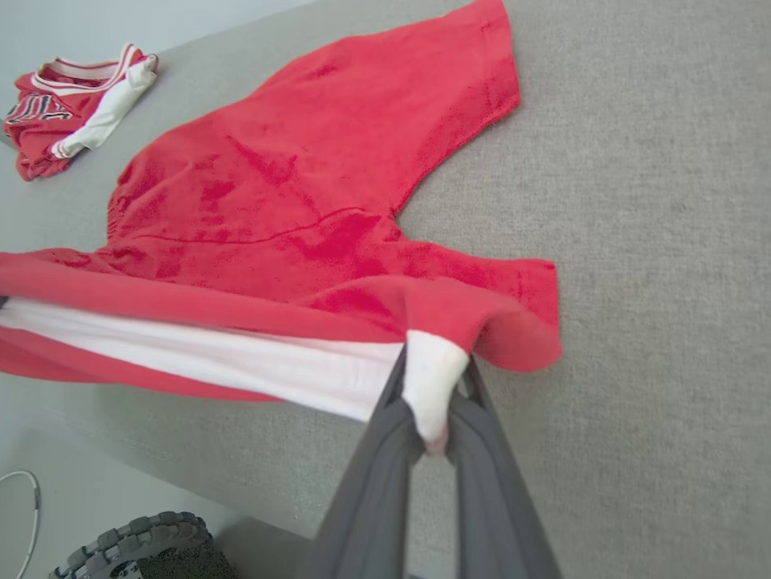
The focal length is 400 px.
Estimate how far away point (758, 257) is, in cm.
16.2
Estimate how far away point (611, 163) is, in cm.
19.8
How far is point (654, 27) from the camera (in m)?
0.226
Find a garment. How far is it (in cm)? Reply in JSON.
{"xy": [78, 97], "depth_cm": 44.2}
